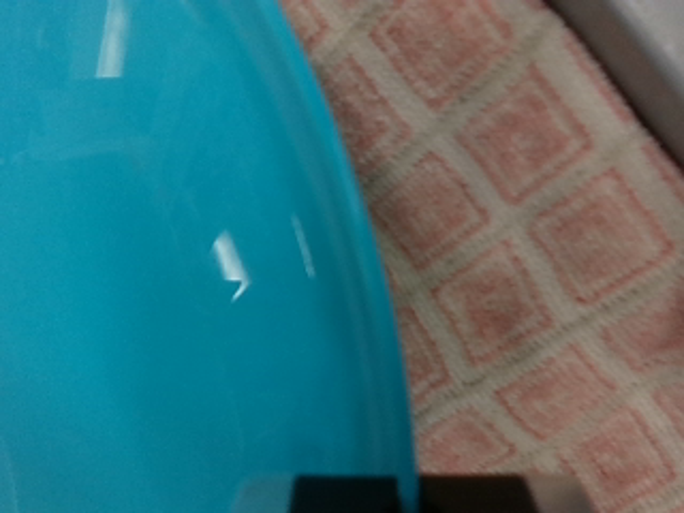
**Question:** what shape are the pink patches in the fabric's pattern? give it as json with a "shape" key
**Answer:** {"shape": "square"}

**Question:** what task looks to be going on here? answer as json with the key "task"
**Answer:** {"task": "gripping a shiny blue dish by its rim"}

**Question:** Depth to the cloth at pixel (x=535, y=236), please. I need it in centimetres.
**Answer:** Around 11.4 cm

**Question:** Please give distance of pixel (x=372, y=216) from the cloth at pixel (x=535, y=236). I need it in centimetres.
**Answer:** Around 3.0 cm

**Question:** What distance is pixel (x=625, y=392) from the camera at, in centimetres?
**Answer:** Around 12.1 cm

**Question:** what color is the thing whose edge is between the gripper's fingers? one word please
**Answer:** blue

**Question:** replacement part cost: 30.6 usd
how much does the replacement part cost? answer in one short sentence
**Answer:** the replacement part costs 30.6 usd.

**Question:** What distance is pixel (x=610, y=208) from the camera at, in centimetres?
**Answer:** Around 10.7 cm

